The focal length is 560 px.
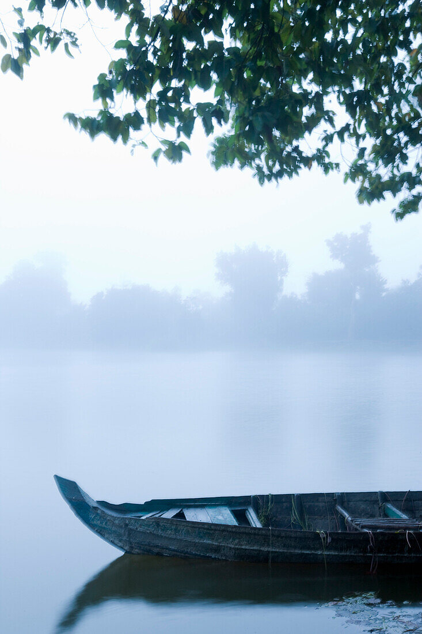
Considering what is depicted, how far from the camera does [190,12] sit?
133 inches

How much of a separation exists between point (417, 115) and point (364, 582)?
4.12 meters

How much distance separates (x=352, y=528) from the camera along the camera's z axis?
509 cm

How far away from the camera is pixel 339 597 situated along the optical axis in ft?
14.9

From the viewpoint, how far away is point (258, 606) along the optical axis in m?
4.51

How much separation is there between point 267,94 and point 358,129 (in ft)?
3.01

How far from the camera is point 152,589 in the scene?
4848mm

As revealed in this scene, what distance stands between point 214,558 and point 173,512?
2.23ft

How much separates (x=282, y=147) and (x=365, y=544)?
3584 mm

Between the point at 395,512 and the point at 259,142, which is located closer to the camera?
the point at 259,142

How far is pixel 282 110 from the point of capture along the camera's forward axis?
3738 millimetres

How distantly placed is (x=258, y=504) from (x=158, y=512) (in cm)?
100

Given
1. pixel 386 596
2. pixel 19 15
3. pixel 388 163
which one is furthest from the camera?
pixel 388 163

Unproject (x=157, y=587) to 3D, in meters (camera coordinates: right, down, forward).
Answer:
(-0.47, 2.37, 4.88)

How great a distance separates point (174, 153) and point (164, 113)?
250 mm

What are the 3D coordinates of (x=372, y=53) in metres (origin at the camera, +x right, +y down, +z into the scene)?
(1.31, -2.14, 4.52)

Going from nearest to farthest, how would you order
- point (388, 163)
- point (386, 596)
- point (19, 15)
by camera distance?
point (19, 15) → point (386, 596) → point (388, 163)

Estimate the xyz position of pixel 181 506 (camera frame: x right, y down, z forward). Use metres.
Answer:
(-0.30, 1.90, 5.57)

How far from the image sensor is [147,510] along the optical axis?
5.54 m

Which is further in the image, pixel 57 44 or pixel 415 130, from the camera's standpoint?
pixel 415 130

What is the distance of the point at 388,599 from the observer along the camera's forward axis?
14.6 ft

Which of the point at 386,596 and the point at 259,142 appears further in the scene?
the point at 386,596

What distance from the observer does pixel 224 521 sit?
514 cm
